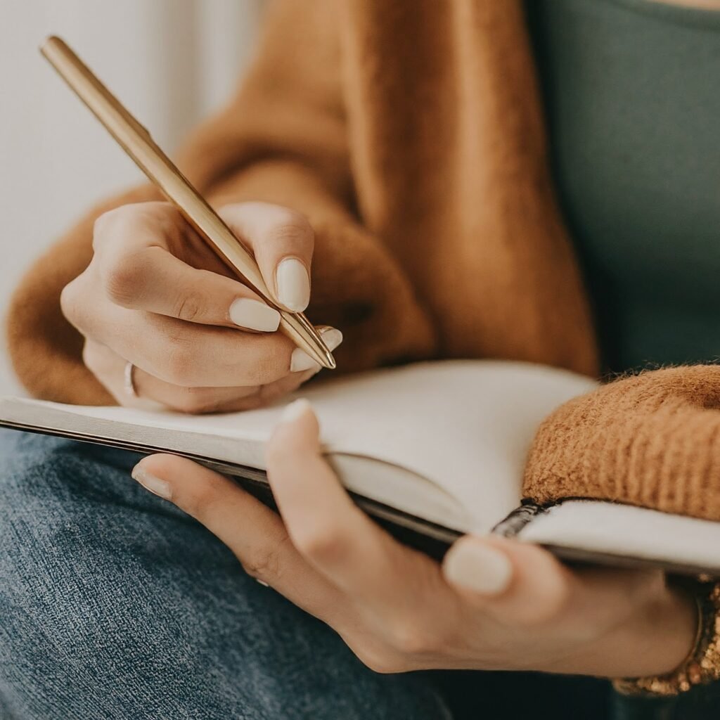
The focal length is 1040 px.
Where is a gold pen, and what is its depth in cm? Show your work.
Location: (178, 189)
Edges: (49, 39), (331, 368)
Span in the image = √((331 − 49)² + (368 − 39)²) = 433 px
Actual span ≈ 13.0 cm
Depth = focal length × actual span ÷ span in the image = 1040 × 13.0 ÷ 433 = 31.2 cm
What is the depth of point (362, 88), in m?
0.437
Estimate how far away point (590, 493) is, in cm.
27.6
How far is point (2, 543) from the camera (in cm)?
32.0
